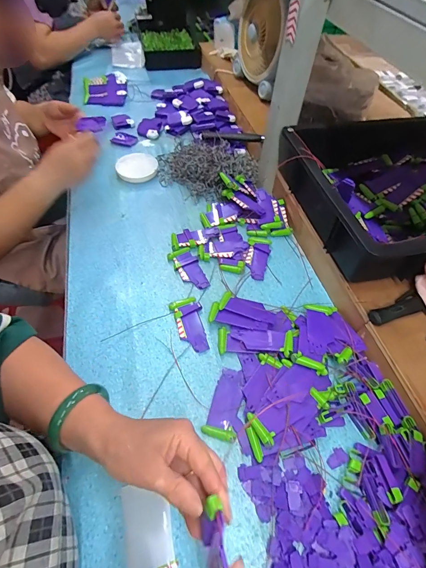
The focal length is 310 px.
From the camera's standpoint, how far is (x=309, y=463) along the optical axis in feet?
1.258

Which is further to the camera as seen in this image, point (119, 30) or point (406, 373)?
point (119, 30)

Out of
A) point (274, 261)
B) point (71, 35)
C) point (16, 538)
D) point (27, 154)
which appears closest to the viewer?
point (16, 538)

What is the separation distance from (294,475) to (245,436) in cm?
7.0

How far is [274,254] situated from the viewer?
1.868 ft

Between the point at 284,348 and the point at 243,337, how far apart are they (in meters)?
0.060

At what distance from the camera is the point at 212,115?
0.785 meters

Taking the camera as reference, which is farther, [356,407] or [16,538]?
[356,407]

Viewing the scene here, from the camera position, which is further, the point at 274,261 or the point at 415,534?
the point at 274,261

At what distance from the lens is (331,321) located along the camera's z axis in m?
0.474

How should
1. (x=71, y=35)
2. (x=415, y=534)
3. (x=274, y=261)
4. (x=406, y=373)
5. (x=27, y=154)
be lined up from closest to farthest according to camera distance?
(x=415, y=534)
(x=406, y=373)
(x=274, y=261)
(x=27, y=154)
(x=71, y=35)

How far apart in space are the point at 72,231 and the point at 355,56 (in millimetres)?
1111

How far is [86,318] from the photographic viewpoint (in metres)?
0.484

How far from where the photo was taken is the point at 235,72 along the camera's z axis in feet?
2.852

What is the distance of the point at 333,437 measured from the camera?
0.403m

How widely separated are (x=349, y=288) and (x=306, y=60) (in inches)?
13.84

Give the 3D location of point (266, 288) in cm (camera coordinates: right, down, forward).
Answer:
(9.2, 0.7, 53.0)

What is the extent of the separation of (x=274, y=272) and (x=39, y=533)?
44.4 centimetres

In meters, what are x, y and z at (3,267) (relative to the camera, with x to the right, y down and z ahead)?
(-0.486, -0.039, 0.717)

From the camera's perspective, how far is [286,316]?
1.610ft

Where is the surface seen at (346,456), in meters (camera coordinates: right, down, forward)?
(0.163, 0.210, 0.386)

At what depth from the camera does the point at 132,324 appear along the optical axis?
0.482 m

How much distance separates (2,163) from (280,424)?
68.9 centimetres
